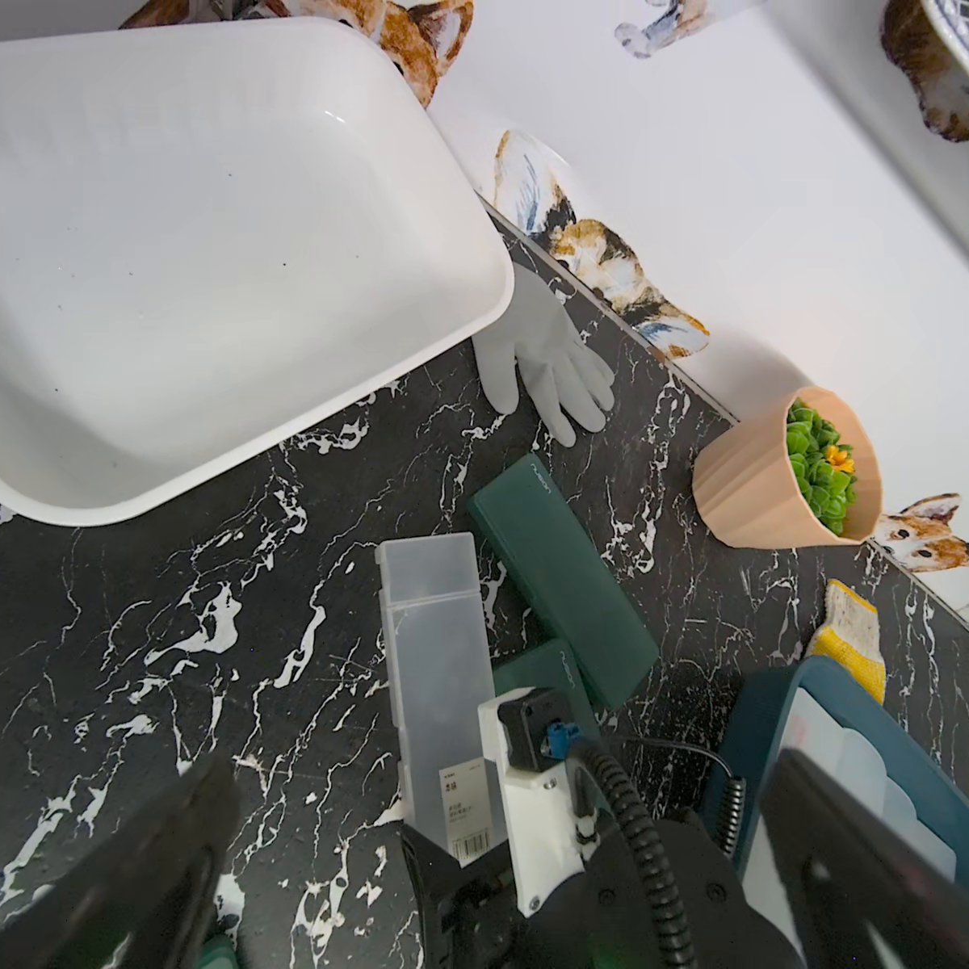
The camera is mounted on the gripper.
With the gripper as reference, the green case at <519, 509> sits to the right.
I need to move sideways to line up with the tan plant pot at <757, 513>, and the move is 8.8 in right.
Measured along the approach axis, the fingertips are short of the green case at <519, 509> by 12.1 in.
